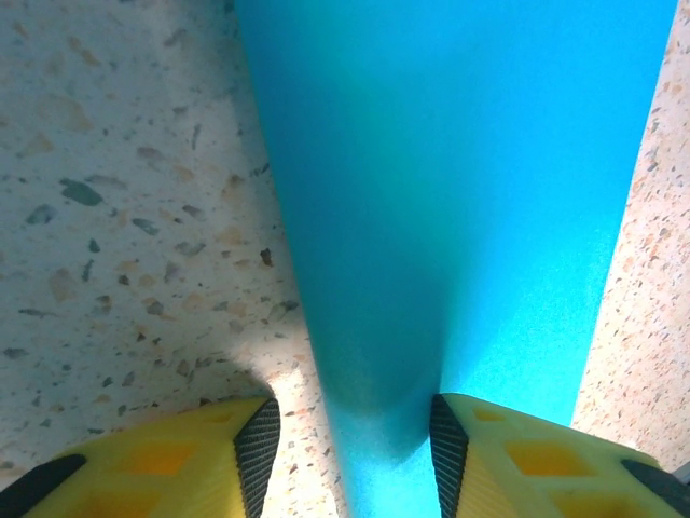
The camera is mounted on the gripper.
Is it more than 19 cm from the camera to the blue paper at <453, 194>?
no
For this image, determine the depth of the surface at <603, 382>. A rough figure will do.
16 cm
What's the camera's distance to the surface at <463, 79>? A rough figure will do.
7 cm
